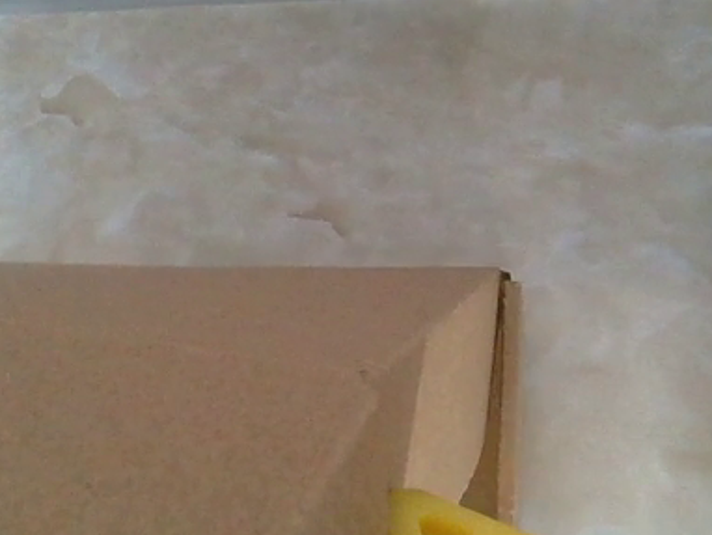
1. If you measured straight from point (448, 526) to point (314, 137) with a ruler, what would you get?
approx. 25.1 cm
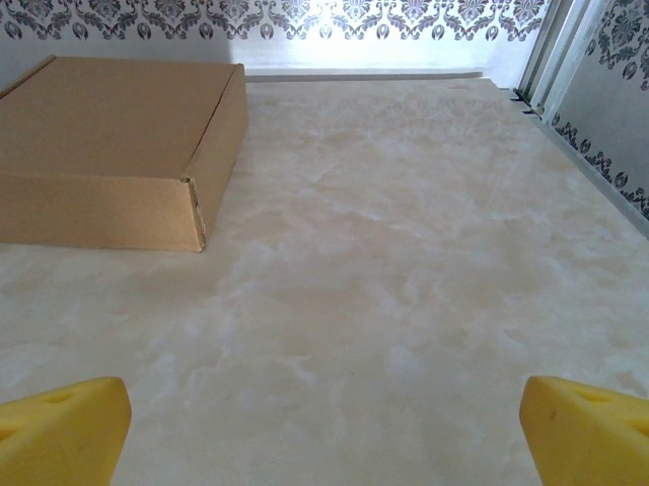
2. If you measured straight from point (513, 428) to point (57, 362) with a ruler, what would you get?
approx. 21.1 cm
